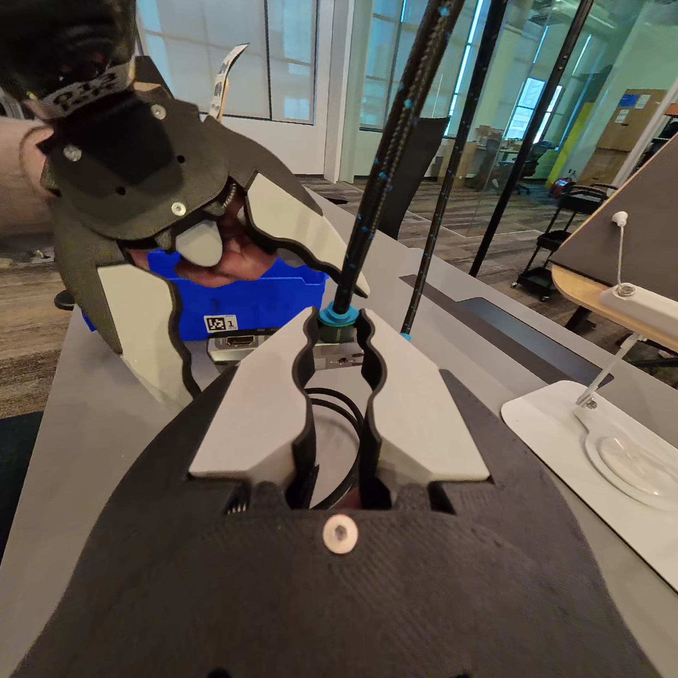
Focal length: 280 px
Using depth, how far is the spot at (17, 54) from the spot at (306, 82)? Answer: About 569.0 cm
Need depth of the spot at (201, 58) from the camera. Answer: About 362.2 cm
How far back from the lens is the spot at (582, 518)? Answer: About 26.2 cm
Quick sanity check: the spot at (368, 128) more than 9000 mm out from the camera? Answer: No
